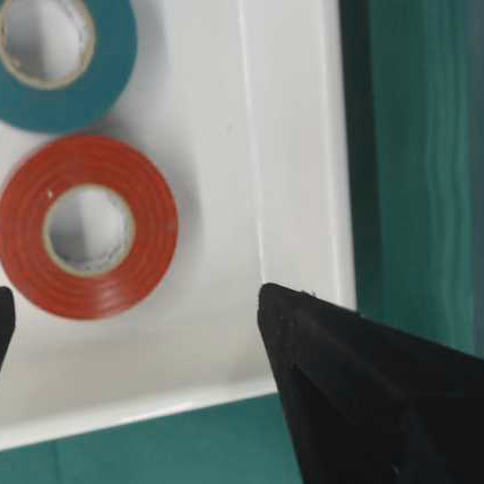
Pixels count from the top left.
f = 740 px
width of the red tape roll at (77, 161) - 72 mm
the teal tape at (69, 107) depth estimate - 282 mm
